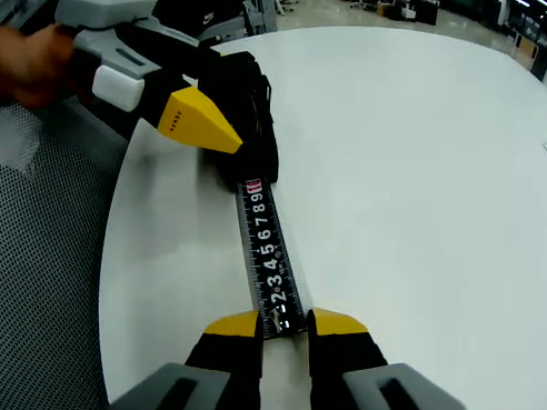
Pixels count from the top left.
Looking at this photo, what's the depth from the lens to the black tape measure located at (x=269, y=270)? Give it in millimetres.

about 128 mm

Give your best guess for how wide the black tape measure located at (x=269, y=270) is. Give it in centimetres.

about 2.4 cm

